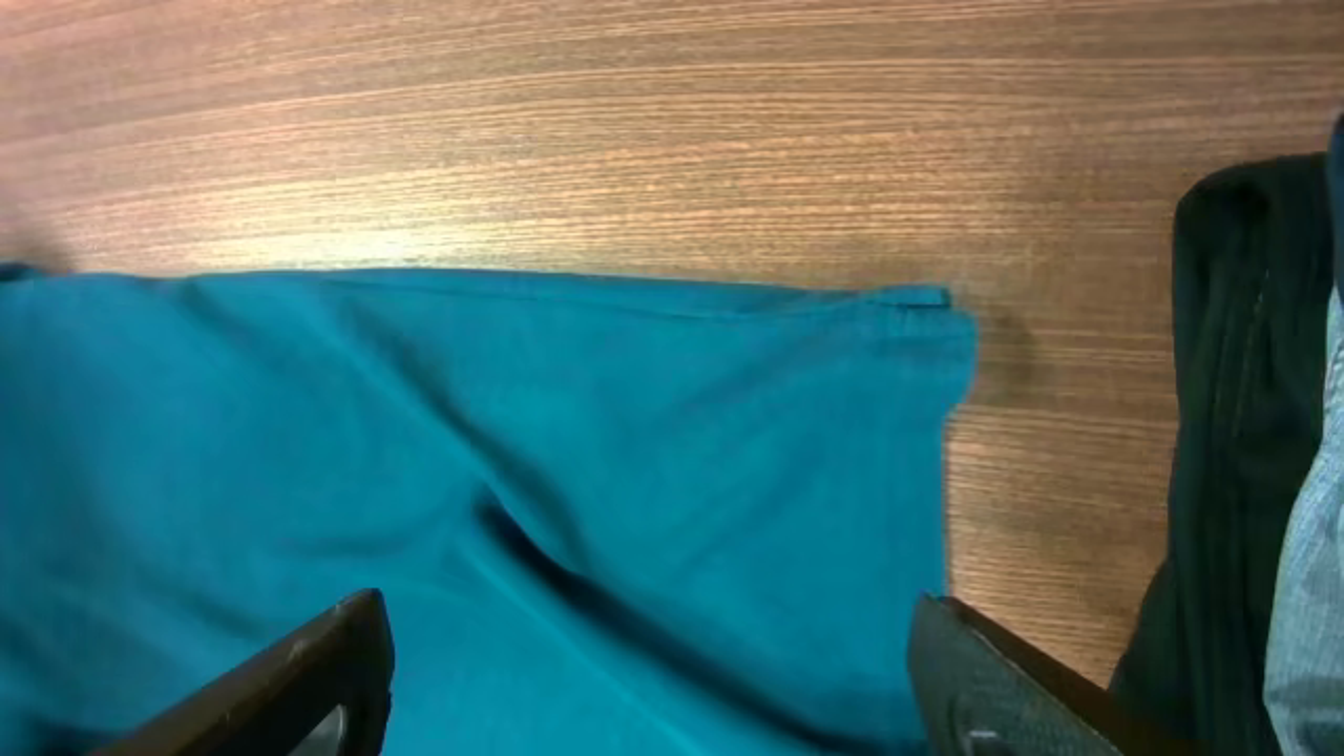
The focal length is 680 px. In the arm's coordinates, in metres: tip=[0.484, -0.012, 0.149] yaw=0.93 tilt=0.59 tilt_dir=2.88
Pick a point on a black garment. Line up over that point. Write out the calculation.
Black garment: pixel (1252, 280)
Where the gripper would land: (774, 521)
Offset right in the image ≈ 0.141 m
Offset up in the image ≈ 0.074 m
Image right, in the arm's axes = (cos(yaw), sin(yaw)) = (cos(0.93), sin(0.93)) = (0.598, 0.802)
Image up, in the arm's axes = (-sin(yaw), cos(yaw)) = (-0.802, 0.598)
Move = offset right × image right + offset up × image up = 0.141 × (0.598, 0.802) + 0.074 × (-0.802, 0.598) = (0.025, 0.157) m
New position = tip + move = (0.484, -0.012) + (0.025, 0.157) = (0.509, 0.145) m
Length of the move = √(0.025² + 0.157²) = 0.159 m
Lined up before moving (within 0.02 m)? 0.159 ≥ 0.02, so no
